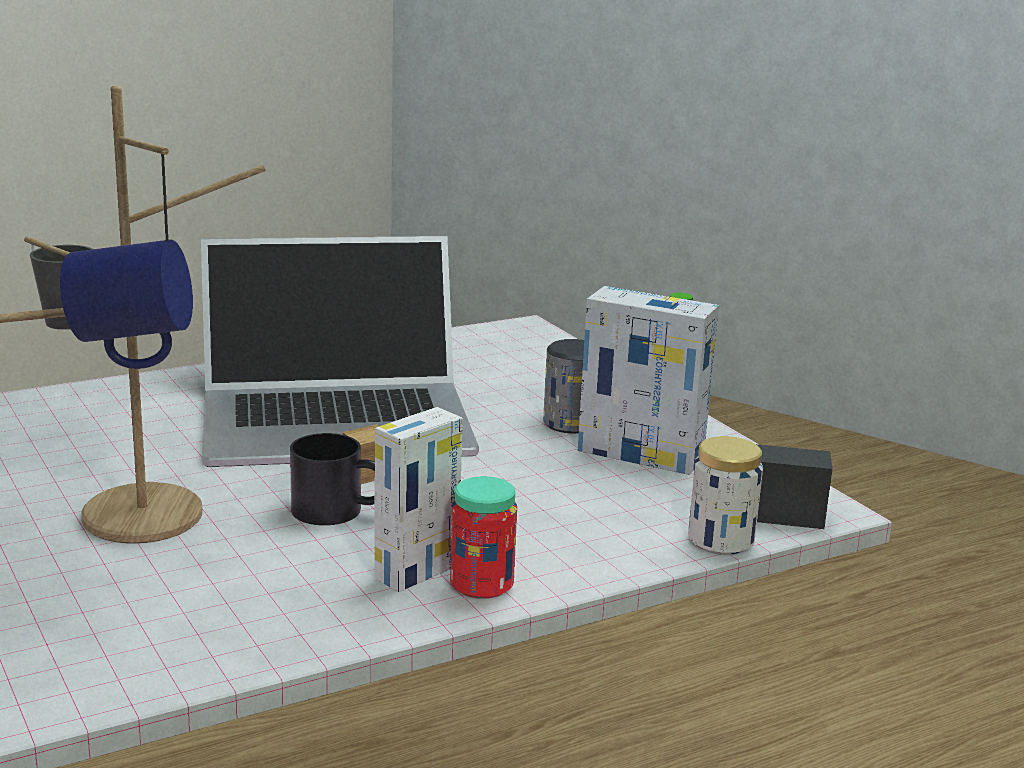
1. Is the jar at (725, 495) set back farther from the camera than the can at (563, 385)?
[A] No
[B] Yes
[A] No
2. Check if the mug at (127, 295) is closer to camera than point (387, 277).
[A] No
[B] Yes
[B] Yes
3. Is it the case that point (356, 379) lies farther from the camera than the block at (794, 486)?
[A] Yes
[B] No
[A] Yes
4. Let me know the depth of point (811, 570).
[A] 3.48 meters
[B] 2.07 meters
[A] 3.48 meters
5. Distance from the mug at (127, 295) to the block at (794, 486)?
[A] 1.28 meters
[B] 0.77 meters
[B] 0.77 meters
